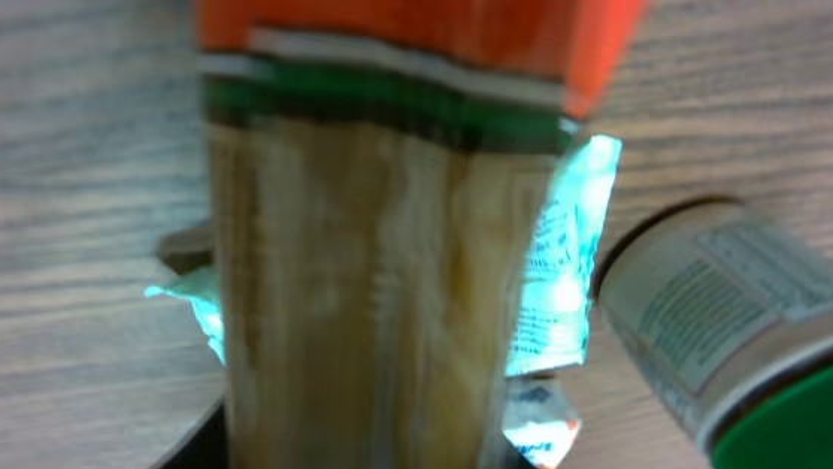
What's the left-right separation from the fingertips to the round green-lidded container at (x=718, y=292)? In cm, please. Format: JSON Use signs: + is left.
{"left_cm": -10.5}
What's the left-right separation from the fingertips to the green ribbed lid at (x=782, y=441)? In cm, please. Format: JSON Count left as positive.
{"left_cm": -10.5}
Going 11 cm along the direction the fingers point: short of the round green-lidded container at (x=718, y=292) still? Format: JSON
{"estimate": false}
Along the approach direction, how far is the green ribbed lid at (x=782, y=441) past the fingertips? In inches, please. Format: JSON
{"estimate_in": 0.5}
